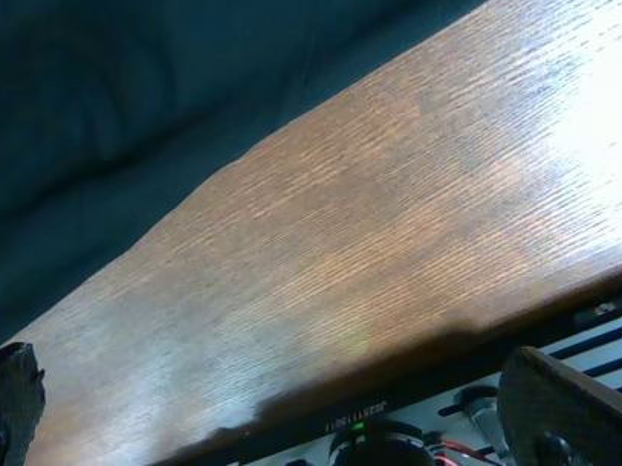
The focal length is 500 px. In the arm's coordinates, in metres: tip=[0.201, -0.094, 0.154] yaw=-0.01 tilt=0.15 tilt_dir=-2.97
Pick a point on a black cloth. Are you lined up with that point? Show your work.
Black cloth: pixel (168, 31)
Spot straight below the gripper: (322, 112)
Error right in the picture ~ -0.074 m
Error up in the picture ~ 0.036 m
Picture right, in the arm's axes = (cos(yaw), sin(yaw)) = (cos(-0.01), sin(-0.01)) = (1.000, -0.010)
Picture up, in the arm's axes = (-sin(yaw), cos(yaw)) = (0.010, 1.000)
Move = error right * picture right + error up * picture up = -0.074 * (1.000, -0.010) + 0.036 * (0.010, 1.000) = (-0.074, 0.037) m
Goal = tip + move = (0.201, -0.094) + (-0.074, 0.037) = (0.127, -0.057) m
Length of the move = sqrt((-0.074)**2 + 0.037**2) = 0.083 m
Lined up (within 0.02 m)? 0.083 >= 0.02, so no
